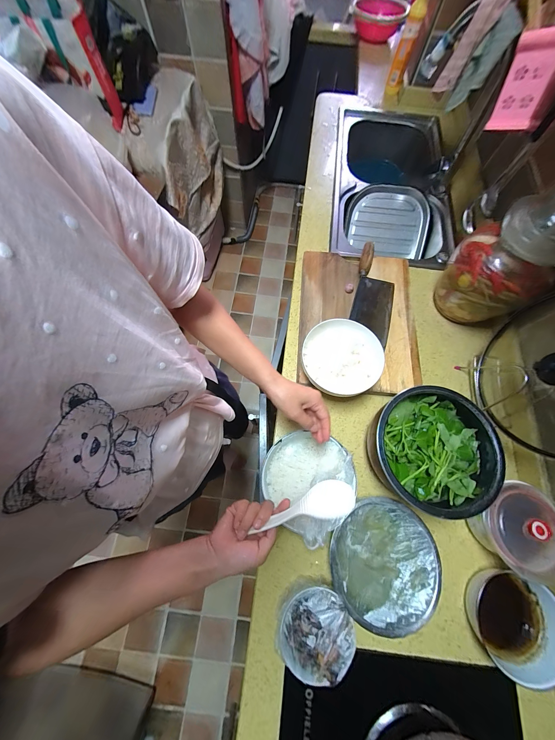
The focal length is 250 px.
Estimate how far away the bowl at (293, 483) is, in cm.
50.4
